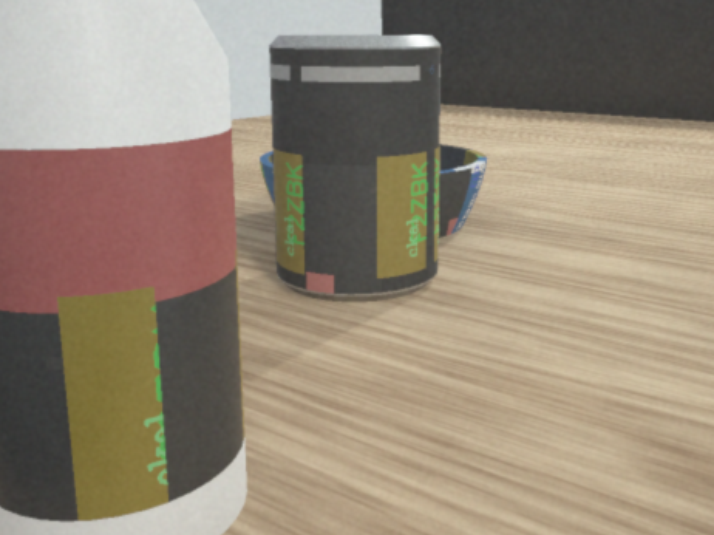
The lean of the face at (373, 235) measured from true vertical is 0 degrees.
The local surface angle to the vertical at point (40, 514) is 1 degree.
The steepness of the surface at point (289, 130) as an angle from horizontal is 90 degrees.
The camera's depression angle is 17 degrees.
